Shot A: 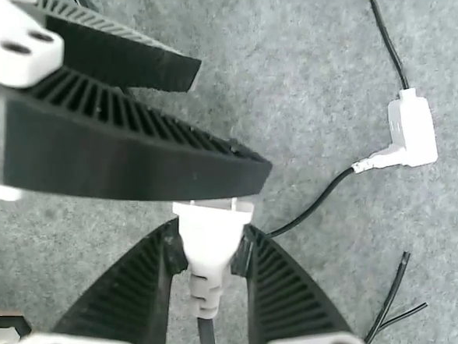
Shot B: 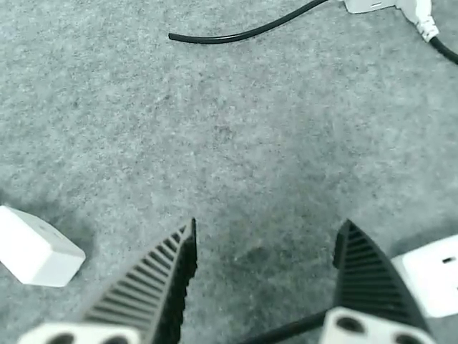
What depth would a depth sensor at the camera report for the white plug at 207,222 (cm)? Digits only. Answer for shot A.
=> 11.0
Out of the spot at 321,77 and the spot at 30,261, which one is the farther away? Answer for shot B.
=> spot at 321,77
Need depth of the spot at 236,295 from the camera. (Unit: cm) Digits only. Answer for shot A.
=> 27.7
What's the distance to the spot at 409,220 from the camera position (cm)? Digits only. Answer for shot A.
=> 30.6
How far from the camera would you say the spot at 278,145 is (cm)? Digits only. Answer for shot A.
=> 26.4
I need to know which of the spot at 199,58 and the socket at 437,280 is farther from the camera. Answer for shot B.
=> spot at 199,58
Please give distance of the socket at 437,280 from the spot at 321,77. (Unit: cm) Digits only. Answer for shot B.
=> 13.8
